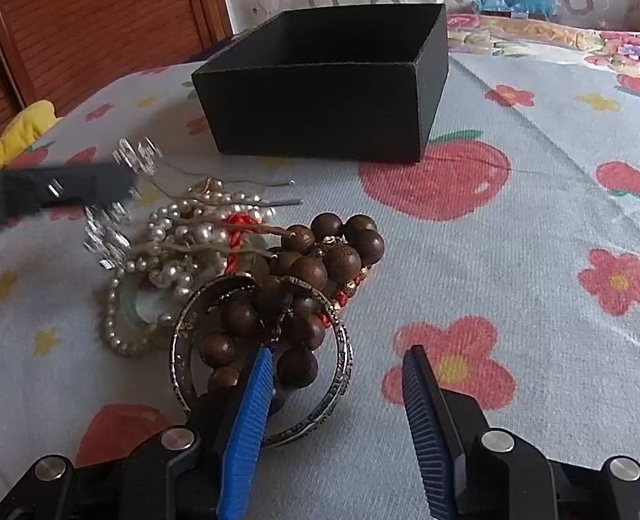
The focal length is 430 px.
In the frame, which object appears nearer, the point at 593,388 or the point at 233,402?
the point at 233,402

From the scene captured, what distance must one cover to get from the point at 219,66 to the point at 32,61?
833 mm

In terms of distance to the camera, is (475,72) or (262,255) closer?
(262,255)

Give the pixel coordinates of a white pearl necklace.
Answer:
(170, 241)

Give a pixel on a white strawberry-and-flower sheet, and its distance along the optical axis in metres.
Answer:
(586, 170), 0.193 metres

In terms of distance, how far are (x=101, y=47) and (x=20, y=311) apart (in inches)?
39.57

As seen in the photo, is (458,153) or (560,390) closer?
(560,390)

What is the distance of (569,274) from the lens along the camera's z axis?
15.2cm

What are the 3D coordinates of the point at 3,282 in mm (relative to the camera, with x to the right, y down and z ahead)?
(-198, 15, 219)

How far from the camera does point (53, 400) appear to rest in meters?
0.15

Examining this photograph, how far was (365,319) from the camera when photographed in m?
0.16

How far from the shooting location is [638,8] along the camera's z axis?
4.308ft

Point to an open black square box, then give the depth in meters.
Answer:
(325, 93), 0.204 meters

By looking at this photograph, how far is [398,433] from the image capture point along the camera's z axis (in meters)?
0.12

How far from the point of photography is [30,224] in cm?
25.9

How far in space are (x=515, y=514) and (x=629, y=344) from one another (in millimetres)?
108

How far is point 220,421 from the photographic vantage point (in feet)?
0.27

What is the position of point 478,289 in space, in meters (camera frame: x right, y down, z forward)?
(0.060, 0.011, 0.157)

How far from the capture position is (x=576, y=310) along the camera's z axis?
0.14m

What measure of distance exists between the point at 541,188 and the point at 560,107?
0.316 ft
